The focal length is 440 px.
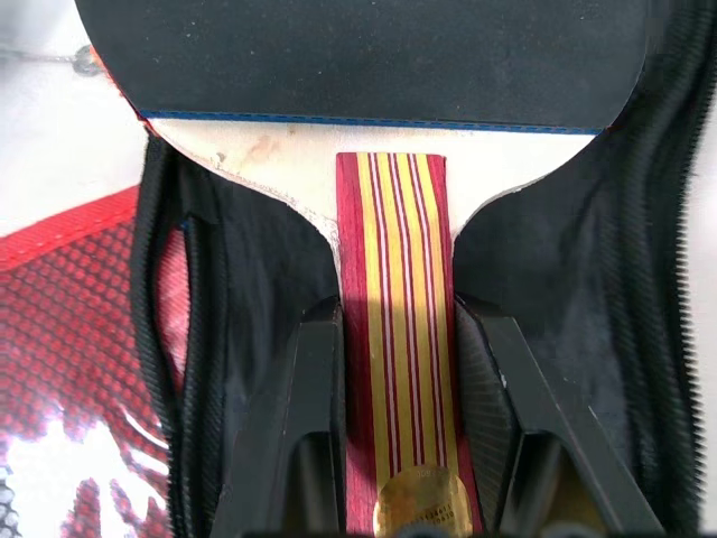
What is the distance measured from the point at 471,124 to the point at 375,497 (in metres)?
0.083

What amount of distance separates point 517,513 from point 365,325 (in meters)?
0.039

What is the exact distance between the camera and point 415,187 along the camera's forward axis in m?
0.092

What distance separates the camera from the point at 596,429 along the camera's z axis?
0.060m

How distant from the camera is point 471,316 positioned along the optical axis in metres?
0.079

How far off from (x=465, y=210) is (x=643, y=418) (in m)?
0.070

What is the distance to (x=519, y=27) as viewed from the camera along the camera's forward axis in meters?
0.104

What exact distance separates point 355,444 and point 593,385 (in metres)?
0.069

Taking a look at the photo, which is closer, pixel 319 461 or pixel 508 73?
pixel 319 461

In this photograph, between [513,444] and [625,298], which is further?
[625,298]

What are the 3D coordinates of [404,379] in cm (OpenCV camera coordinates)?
(1.0, 2.1, 8.3)

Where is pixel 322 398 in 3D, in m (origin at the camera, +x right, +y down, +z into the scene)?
(-0.004, 0.019, 0.064)

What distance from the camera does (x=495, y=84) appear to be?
0.342 feet

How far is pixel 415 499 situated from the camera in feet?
0.261

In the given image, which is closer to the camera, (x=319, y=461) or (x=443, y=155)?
(x=319, y=461)

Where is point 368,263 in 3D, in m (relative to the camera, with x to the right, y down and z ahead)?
(0.003, -0.001, 0.087)

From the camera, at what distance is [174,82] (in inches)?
3.80

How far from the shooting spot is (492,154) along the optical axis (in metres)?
0.103

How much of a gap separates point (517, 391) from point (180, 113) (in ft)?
0.288

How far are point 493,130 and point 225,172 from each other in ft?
0.207

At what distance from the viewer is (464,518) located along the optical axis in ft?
0.257
